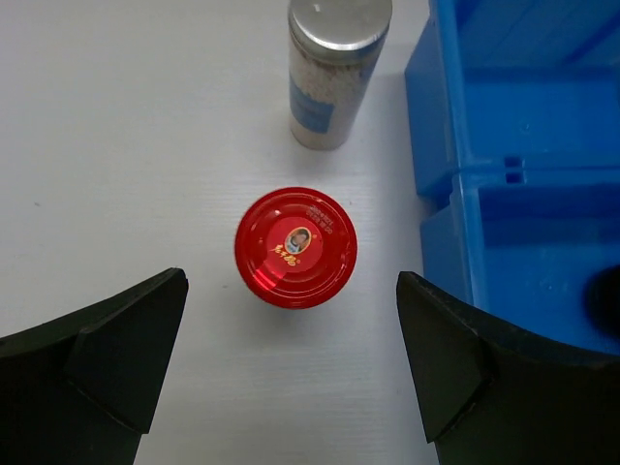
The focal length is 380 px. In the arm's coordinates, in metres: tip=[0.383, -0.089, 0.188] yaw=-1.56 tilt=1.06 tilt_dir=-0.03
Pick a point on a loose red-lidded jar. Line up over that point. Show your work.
Loose red-lidded jar: at (296, 246)
Going straight down, the gripper lands at: (286, 284)
Error right in the image ≈ 0.005 m
Error up in the image ≈ 0.020 m
Image right, in the arm's axes = (cos(yaw), sin(yaw)) = (cos(-1.56), sin(-1.56)) = (0.011, -1.000)
Image up, in the arm's axes = (-sin(yaw), cos(yaw)) = (1.000, 0.011)
Move = error right × image right + error up × image up = 0.005 × (0.011, -1.000) + 0.020 × (1.000, 0.011) = (0.020, -0.005) m
Target = tip + move = (0.383, -0.089) + (0.020, -0.005) = (0.403, -0.094) m
Distance to move = √(0.020² + (-0.005)²) = 0.021 m
Already lined up (within 0.02 m)? 0.021 ≥ 0.02, so no
